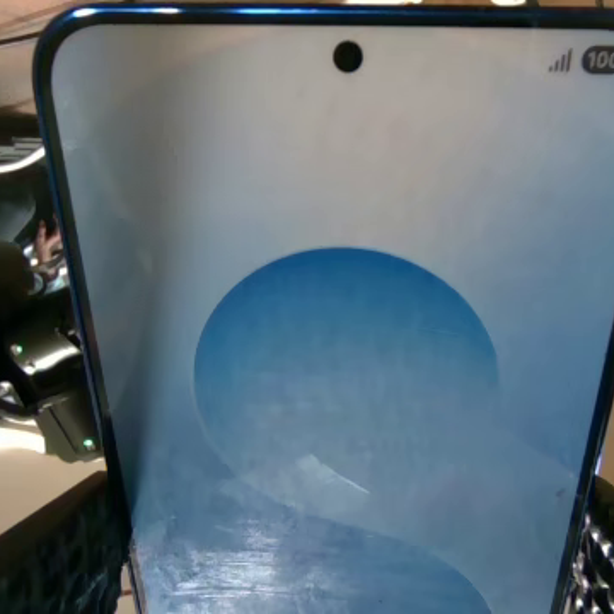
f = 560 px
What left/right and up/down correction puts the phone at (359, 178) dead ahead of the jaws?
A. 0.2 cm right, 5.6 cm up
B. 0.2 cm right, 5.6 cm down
A
